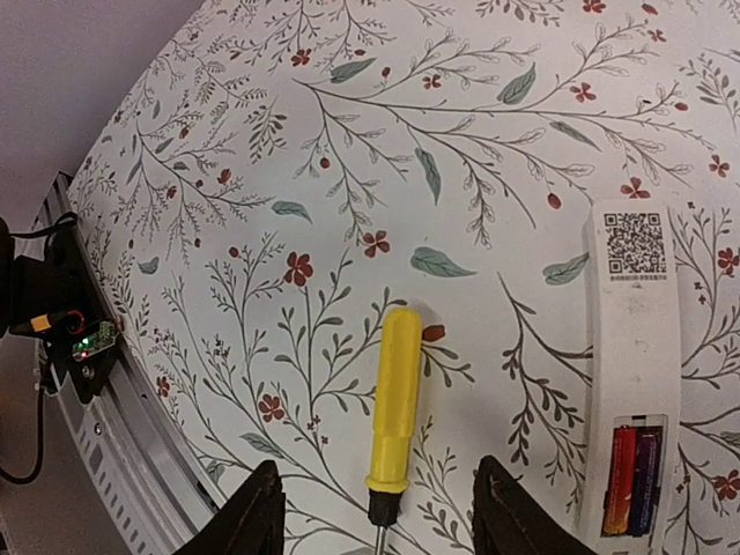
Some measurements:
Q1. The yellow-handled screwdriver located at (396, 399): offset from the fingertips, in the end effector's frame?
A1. Move the gripper 0.9 centimetres right, 2.7 centimetres down and 5.9 centimetres forward.

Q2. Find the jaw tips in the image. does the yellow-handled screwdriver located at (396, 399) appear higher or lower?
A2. In the image, the yellow-handled screwdriver located at (396, 399) appears higher than the jaw tips.

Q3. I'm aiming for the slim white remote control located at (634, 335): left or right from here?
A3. Going by the photo, right.

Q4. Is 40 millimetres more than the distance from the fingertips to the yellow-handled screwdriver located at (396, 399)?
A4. No.

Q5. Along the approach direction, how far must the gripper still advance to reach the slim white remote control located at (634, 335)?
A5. 4.2 centimetres ahead.

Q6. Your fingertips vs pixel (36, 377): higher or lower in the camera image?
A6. In the camera image, the fingertips appear lower than pixel (36, 377).

